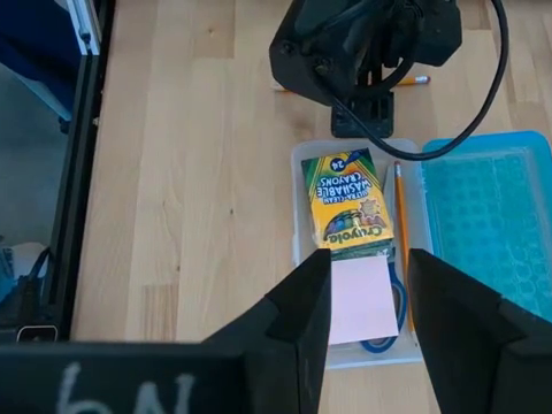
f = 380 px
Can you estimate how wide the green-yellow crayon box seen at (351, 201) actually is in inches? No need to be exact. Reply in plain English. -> 3 inches wide.
